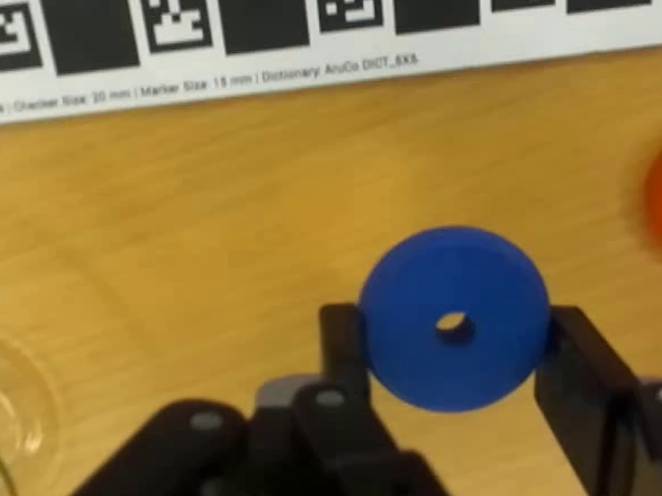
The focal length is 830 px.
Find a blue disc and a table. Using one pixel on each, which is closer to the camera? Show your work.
Blue disc: at (418, 321), depth ~ 17.2 cm
Table: at (142, 207), depth ~ 21.3 cm
Compare the depths: 17.2 < 21.3
Closer: blue disc
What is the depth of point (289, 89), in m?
0.204
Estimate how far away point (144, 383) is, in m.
0.229
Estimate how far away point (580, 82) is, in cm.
20.5
